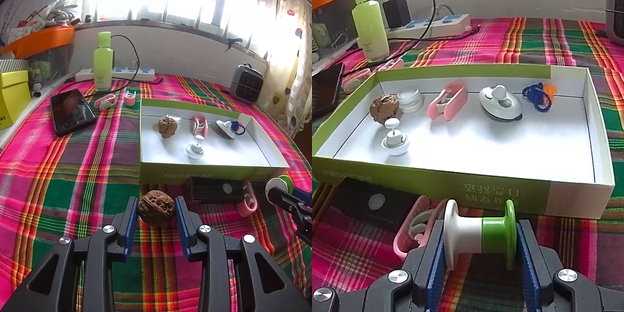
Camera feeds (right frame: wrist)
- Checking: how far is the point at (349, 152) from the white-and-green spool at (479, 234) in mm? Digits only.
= 182
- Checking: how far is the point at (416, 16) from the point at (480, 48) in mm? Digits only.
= 360
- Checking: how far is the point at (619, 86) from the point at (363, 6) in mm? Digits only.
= 405
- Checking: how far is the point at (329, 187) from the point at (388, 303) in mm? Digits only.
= 176
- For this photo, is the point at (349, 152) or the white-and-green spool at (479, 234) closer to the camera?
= white-and-green spool at (479, 234)
